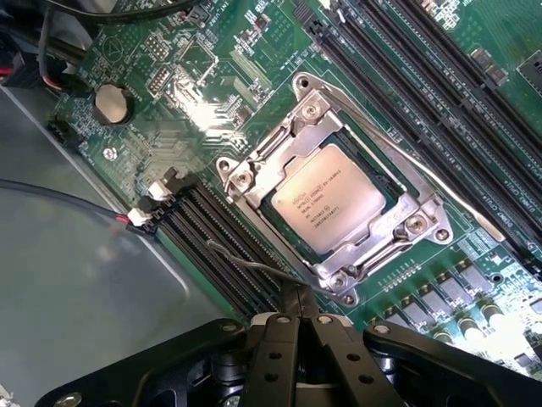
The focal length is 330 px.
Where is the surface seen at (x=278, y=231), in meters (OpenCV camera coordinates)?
(0.004, 0.013, 0.172)

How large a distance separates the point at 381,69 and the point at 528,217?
8.9 cm

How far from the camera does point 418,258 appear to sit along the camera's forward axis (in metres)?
0.160

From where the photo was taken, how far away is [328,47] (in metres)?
0.144

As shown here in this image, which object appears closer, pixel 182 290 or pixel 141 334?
pixel 141 334

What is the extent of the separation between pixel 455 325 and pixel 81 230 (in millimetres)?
192

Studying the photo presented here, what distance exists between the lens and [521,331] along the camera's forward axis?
15.7 cm

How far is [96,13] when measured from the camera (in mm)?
140

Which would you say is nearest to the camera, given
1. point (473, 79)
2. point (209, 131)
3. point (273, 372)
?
point (273, 372)

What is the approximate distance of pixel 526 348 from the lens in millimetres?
158

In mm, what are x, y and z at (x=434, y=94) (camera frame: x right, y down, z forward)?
(69, -48, 140)

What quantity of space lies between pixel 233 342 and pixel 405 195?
0.098m

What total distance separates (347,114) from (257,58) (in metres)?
0.051

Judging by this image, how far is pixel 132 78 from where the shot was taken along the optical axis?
0.579 ft

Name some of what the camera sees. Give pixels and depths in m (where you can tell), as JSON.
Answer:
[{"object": "thin grey wire", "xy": [246, 264]}, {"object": "cpu", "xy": [329, 197], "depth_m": 0.157}, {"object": "green motherboard", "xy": [211, 94], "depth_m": 0.167}]

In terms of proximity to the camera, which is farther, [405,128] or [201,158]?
[201,158]

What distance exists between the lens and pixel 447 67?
0.136m

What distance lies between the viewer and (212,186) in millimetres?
180
